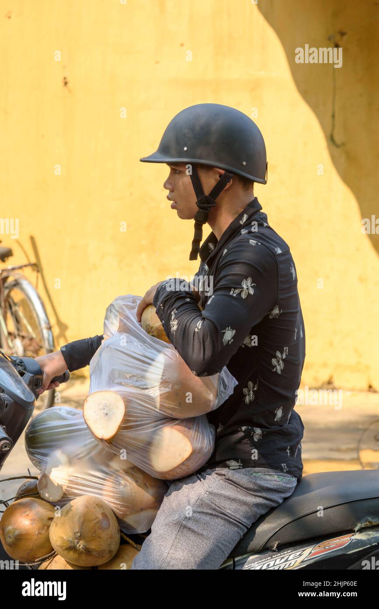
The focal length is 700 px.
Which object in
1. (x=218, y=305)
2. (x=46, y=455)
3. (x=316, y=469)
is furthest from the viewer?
(x=316, y=469)

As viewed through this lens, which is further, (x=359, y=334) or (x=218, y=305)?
(x=359, y=334)

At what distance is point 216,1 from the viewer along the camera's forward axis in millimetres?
6496

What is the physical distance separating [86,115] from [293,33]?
2.11 metres

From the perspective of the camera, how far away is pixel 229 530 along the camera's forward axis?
1961mm

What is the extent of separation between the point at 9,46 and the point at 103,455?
233 inches

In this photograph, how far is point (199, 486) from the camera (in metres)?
2.00

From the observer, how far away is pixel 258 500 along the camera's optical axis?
79.0 inches

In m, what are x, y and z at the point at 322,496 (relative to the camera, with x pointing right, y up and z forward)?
(0.39, -0.56, 2.05)

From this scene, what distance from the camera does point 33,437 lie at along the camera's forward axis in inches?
85.9

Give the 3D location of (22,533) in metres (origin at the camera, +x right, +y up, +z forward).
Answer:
(-0.48, -0.66, 2.03)

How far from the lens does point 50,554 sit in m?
2.04

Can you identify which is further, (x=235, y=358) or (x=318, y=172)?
(x=318, y=172)

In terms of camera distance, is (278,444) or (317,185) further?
(317,185)

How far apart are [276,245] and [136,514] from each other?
88 cm

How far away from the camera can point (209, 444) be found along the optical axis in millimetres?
2014

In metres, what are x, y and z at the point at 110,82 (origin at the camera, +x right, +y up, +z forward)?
(-0.76, 2.14, 6.77)

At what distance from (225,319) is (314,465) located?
145 inches

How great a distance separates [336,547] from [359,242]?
4.97 metres

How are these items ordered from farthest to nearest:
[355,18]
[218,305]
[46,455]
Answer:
[355,18]
[46,455]
[218,305]

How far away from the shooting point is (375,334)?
6.69 metres

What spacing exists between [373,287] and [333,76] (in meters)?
2.00

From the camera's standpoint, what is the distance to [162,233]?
6875mm
